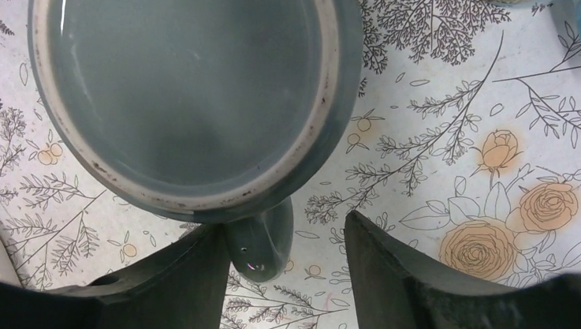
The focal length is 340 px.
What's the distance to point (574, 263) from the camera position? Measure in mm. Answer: 175
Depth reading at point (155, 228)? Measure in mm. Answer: 208
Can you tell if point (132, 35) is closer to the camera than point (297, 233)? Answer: yes
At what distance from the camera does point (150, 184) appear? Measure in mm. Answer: 105
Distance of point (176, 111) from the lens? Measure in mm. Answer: 100
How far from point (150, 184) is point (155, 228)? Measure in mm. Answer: 116
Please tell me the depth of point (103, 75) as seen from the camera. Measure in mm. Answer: 101
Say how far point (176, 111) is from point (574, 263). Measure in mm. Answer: 208
